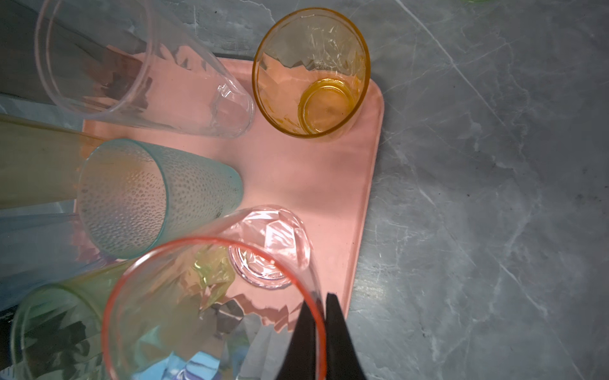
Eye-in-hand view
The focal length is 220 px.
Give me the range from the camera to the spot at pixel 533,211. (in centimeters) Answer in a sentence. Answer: Seen from the camera, the spot at pixel 533,211 lies at a depth of 19.3 cm.
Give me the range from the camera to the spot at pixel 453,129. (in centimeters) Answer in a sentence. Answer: Seen from the camera, the spot at pixel 453,129 lies at a depth of 20.7 cm.
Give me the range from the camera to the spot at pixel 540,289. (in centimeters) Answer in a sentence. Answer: Seen from the camera, the spot at pixel 540,289 lies at a depth of 19.5 cm.
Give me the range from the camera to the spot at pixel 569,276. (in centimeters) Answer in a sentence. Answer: Seen from the camera, the spot at pixel 569,276 lies at a depth of 18.8 cm.
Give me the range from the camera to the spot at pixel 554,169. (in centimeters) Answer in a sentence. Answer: Seen from the camera, the spot at pixel 554,169 lies at a depth of 18.7 cm.
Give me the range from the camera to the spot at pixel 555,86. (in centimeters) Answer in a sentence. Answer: Seen from the camera, the spot at pixel 555,86 lies at a depth of 18.3 cm.
